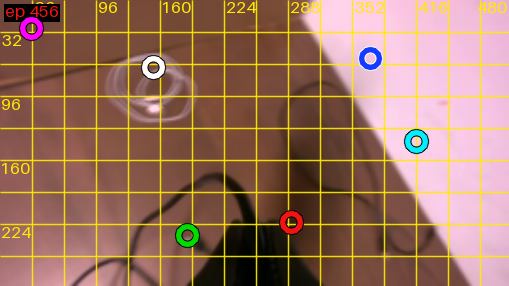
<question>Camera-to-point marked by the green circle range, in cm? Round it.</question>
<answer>42</answer>
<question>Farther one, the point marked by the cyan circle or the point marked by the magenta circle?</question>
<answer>point marked by the cyan circle</answer>
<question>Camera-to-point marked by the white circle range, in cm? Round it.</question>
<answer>49</answer>
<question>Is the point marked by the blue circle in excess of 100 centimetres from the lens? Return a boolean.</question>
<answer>false</answer>
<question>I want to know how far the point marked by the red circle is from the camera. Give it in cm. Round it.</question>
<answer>48</answer>
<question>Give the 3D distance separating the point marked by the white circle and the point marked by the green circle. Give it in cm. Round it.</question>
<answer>31</answer>
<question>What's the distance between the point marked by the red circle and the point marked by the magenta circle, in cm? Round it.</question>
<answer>50</answer>
